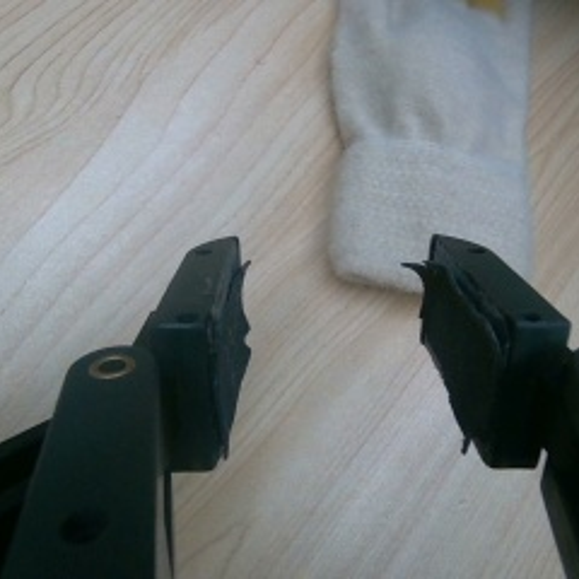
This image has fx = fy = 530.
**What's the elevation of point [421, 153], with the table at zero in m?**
0.018 m

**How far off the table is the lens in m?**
0.168 m

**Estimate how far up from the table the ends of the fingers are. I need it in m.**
0.071 m

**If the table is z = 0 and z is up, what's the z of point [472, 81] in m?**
0.015 m

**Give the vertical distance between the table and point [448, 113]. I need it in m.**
0.018 m

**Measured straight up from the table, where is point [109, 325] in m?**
0.000 m

